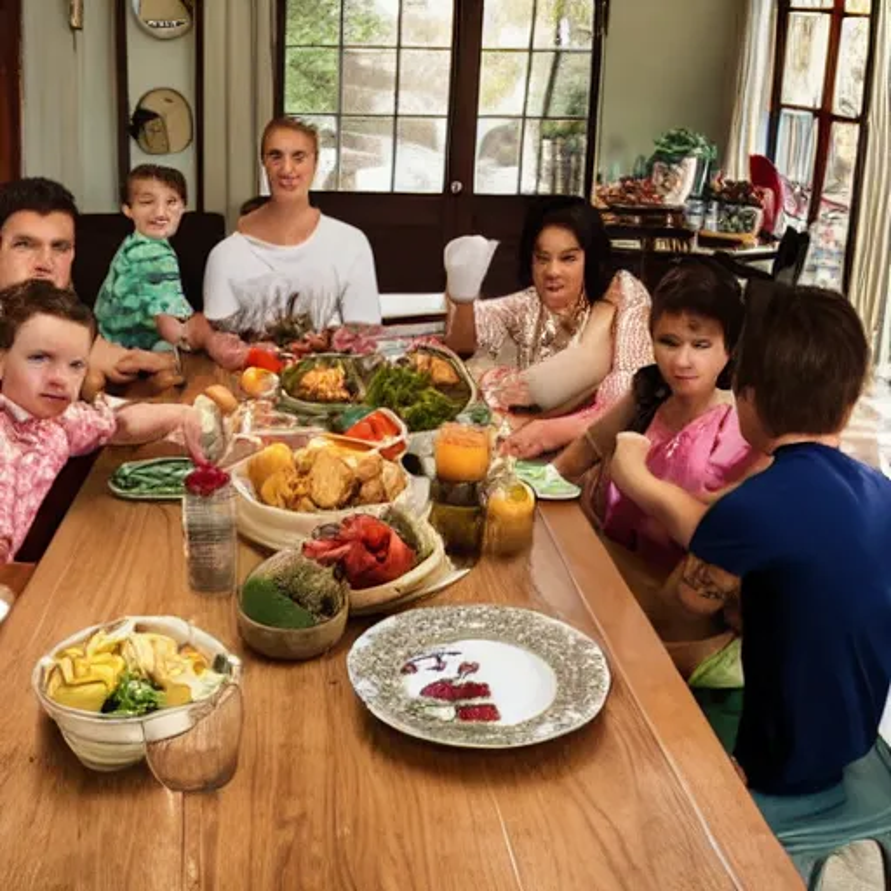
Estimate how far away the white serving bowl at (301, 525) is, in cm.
191.1
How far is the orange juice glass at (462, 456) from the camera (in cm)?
198.3
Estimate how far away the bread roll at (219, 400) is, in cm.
254.9
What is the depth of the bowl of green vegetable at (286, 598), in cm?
157.9
